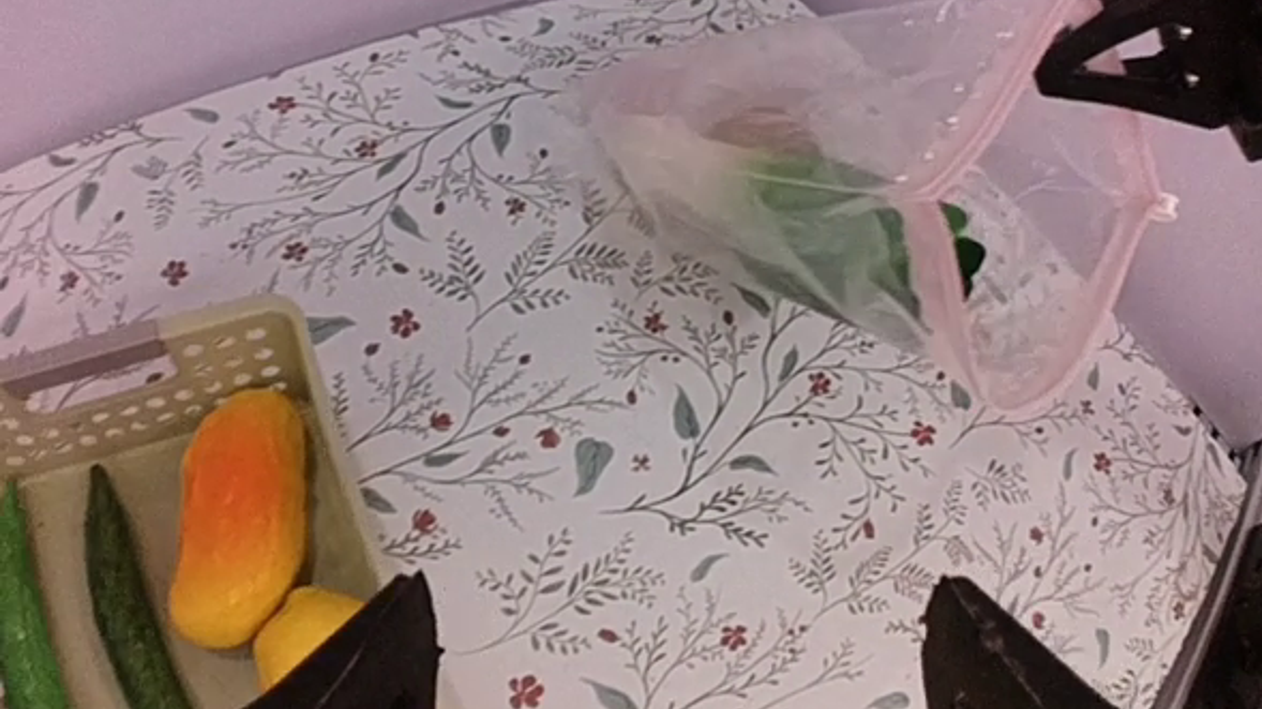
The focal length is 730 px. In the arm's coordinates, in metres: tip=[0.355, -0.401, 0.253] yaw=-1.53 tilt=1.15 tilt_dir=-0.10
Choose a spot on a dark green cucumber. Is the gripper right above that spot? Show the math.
Dark green cucumber: pixel (136, 645)
Where the gripper would land: (517, 701)
Gap right in the image ≈ -0.168 m
Gap up in the image ≈ -0.011 m, ignoring height (the point only appears above the landing spot because of the viewpoint)
Image right, in the arm's axes = (cos(yaw), sin(yaw)) = (cos(-1.53), sin(-1.53)) = (0.041, -0.999)
Image up, in the arm's axes = (-sin(yaw), cos(yaw)) = (0.999, 0.041)
Move = gap right × image right + gap up × image up = -0.168 × (0.041, -0.999) + (-0.011) × (0.999, 0.041) = (-0.018, 0.167) m
Goal = tip + move = (0.355, -0.401) + (-0.018, 0.167) = (0.337, -0.234) m
Length of the move = √((-0.018)² + 0.167²) = 0.168 m
Lined up (within 0.02 m)? 0.168 ≥ 0.02, so no
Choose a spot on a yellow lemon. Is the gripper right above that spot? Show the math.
Yellow lemon: pixel (311, 613)
Where the gripper would land: (517, 701)
Gap right in the image ≈ -0.087 m
Gap up in the image ≈ 0.020 m
Image right, in the arm's axes = (cos(yaw), sin(yaw)) = (cos(-1.53), sin(-1.53)) = (0.041, -0.999)
Image up, in the arm's axes = (-sin(yaw), cos(yaw)) = (0.999, 0.041)
Move = gap right × image right + gap up × image up = -0.087 × (0.041, -0.999) + 0.020 × (0.999, 0.041) = (0.016, 0.088) m
Goal = tip + move = (0.355, -0.401) + (0.016, 0.088) = (0.371, -0.313) m
Length of the move = √(0.016² + 0.088²) = 0.089 m
Lined up (within 0.02 m)? 0.089 ≥ 0.02, so no
